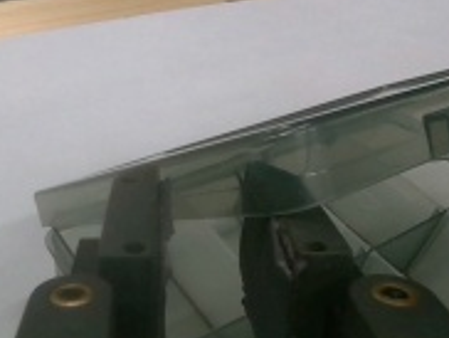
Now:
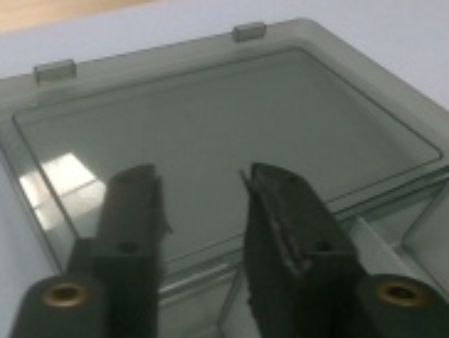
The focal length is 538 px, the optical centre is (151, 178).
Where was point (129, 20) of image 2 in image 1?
[91, 33]
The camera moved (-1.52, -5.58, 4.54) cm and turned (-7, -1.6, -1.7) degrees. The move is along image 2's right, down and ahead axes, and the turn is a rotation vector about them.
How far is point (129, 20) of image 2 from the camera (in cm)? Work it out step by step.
Match in image 1: (91, 33)
Lens distortion: small
With the camera's turn undone = (91, 33) rotated by (7, 1.6, 1.7) degrees = (109, -41)
Shift in y = -41 - 20 = -61 px
Pixels from centre = -41 - 178 = -219 px
Depth = (focal length × move down - pixels from centre × move ahead) / shift = (538 × (-5.58) - (-219) × 4.54) / (-61) = (-3002.04 - (-994.26)) / (-61) = -2007.78 / (-61) = 32.9 cm
